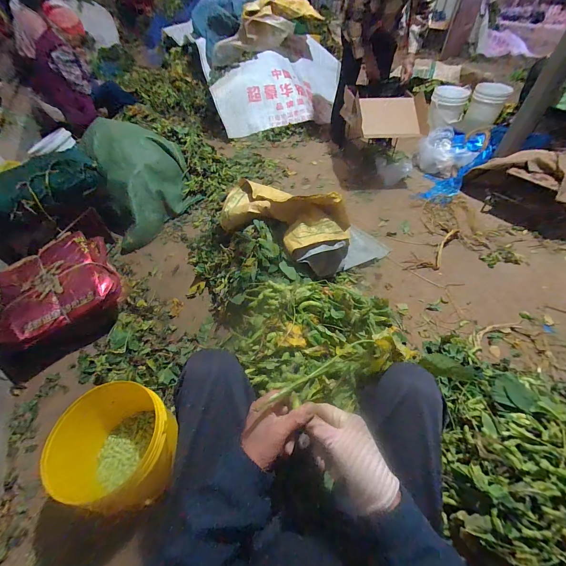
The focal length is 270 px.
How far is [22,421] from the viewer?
0.931m

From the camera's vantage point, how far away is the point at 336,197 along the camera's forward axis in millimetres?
1037

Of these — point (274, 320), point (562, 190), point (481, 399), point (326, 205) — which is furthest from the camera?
point (562, 190)

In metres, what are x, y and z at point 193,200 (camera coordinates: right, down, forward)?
(-0.542, -0.496, 1.641)

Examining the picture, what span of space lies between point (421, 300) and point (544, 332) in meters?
0.470

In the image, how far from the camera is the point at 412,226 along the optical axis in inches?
60.25

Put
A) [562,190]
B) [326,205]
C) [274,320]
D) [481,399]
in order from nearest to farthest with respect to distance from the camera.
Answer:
[274,320]
[481,399]
[326,205]
[562,190]

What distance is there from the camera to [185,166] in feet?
5.392

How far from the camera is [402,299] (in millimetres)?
1198

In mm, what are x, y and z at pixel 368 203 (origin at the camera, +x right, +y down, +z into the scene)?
(520, -480, 1645)

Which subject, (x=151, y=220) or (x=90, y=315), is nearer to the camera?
(x=90, y=315)

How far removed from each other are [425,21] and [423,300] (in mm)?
1798

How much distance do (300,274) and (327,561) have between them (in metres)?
0.790

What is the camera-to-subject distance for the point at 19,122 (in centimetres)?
189.6

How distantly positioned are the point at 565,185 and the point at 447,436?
142.1cm

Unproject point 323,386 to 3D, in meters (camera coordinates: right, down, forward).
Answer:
(0.080, 0.205, 0.540)

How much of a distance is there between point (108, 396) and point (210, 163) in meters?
1.456

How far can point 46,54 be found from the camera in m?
1.908

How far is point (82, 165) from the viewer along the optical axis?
1.220 m

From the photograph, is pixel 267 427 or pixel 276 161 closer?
pixel 267 427

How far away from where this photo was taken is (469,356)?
1.013 m

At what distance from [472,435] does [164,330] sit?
1.096 meters

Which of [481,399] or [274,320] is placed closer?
[274,320]
